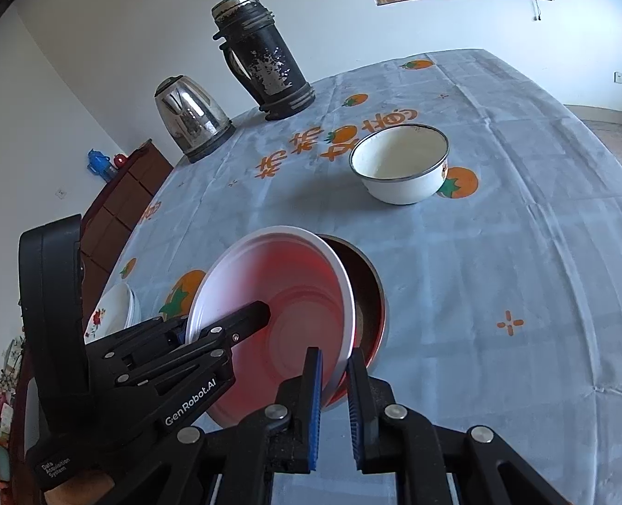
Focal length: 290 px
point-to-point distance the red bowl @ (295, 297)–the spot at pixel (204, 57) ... 2.154 m.
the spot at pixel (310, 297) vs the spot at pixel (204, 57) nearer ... The spot at pixel (310, 297).
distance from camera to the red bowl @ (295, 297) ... 0.186 m.
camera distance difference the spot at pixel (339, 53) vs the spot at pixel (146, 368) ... 1.366 m.
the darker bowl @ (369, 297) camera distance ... 0.168 m.
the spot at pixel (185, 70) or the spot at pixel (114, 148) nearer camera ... The spot at pixel (185, 70).
